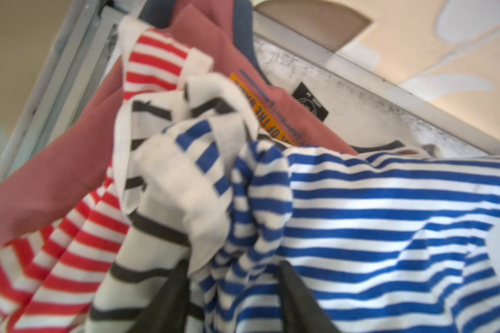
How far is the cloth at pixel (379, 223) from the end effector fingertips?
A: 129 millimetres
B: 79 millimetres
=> B: 79 millimetres
